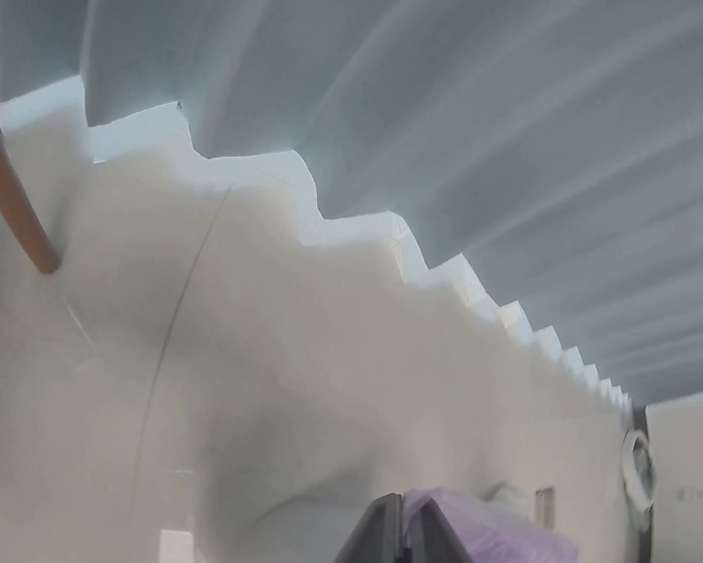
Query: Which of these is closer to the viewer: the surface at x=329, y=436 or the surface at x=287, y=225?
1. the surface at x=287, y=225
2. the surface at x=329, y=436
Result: 2
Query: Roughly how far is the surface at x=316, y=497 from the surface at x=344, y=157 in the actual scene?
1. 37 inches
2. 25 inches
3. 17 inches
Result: 3
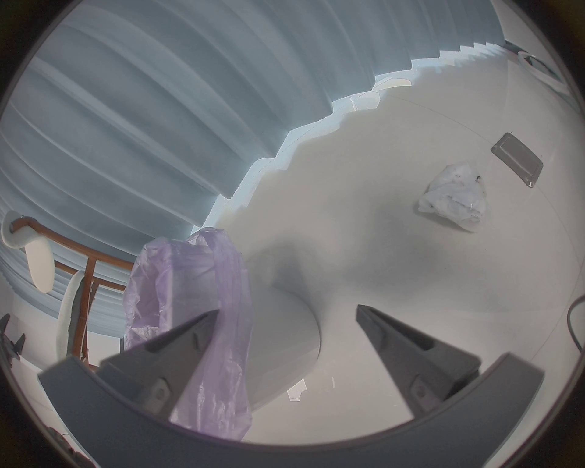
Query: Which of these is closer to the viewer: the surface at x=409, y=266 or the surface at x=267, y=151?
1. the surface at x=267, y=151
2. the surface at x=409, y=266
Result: 2
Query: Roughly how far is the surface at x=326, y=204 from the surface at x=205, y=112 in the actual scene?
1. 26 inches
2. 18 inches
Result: 2
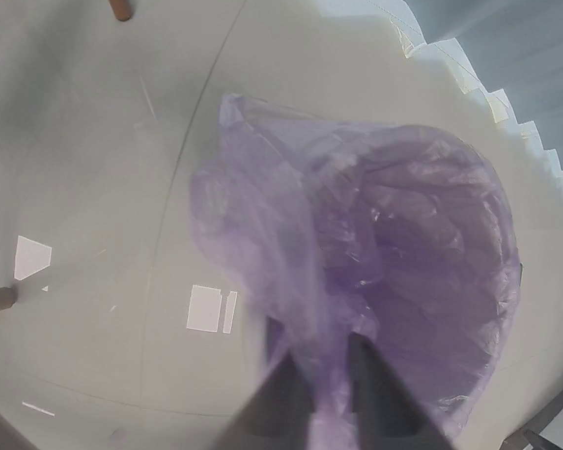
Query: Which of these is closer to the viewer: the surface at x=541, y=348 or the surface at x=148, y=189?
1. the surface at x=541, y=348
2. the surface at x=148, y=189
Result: 2
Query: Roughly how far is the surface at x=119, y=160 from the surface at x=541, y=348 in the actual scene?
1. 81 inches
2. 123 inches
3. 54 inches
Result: 3
